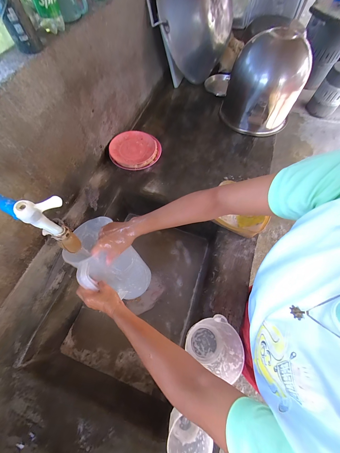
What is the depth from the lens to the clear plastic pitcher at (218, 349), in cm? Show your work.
Opposite edges: (189, 329), (241, 374)
Physical span across the view ≈ 17.7 cm
Span in the image = √((241 − 189)² + (374 − 329)²) = 69 px
Focal length ≈ 180 px
Distance from the camera = focal length × physical span ÷ span in the image = 180 × 17.7 ÷ 69 = 46.2 cm
